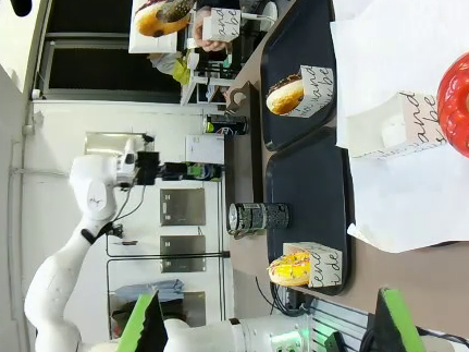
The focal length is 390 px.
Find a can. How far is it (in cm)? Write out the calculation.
Pixel: (221, 124)
Edges: (204, 124), (247, 124)
Apparent span = 247 − 204 = 43 px
Actual span ≈ 11.5 cm
Depth = focal length × actual span / apparent span = 390 × 11.5 / 43 = 104.3 cm
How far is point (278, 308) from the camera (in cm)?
107.9
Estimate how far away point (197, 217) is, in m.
3.59
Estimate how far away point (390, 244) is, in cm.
42.3
